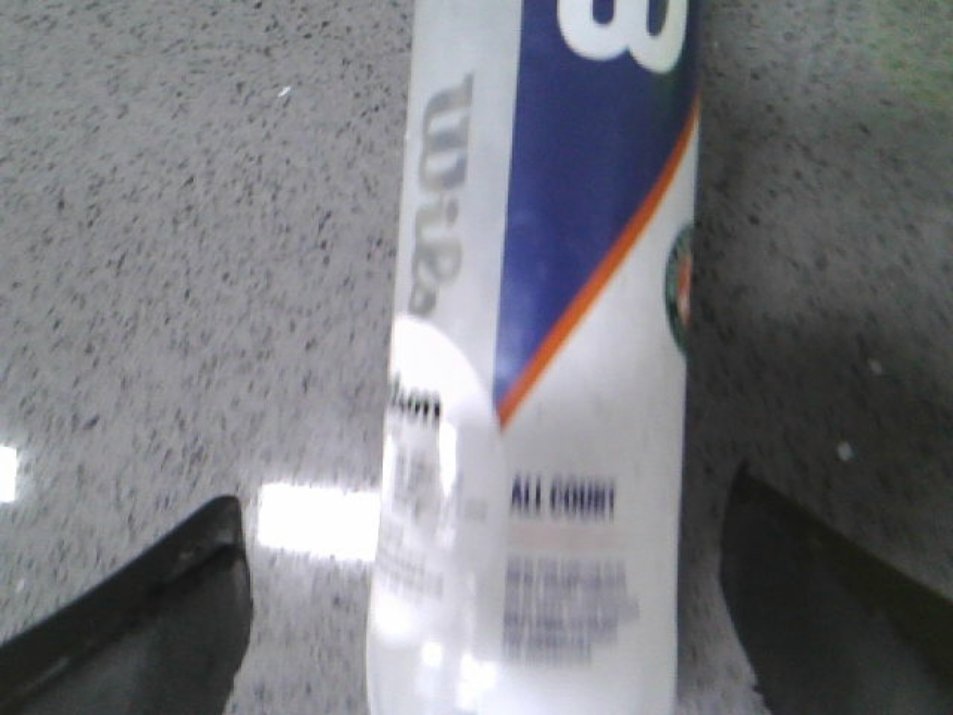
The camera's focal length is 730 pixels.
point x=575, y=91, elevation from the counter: 5 inches
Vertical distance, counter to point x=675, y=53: 4 inches
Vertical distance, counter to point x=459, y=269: 5 inches
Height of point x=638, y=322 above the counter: 4 inches
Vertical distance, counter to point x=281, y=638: 0 inches
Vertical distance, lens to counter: 9 inches
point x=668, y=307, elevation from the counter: 4 inches
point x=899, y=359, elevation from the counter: 0 inches
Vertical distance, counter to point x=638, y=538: 4 inches
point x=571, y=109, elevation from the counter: 5 inches
